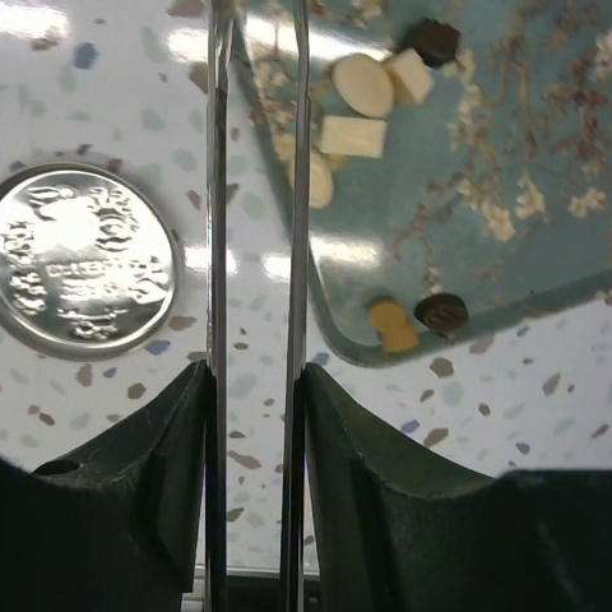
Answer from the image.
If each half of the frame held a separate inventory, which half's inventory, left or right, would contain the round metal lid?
left

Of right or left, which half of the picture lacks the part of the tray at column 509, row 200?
left

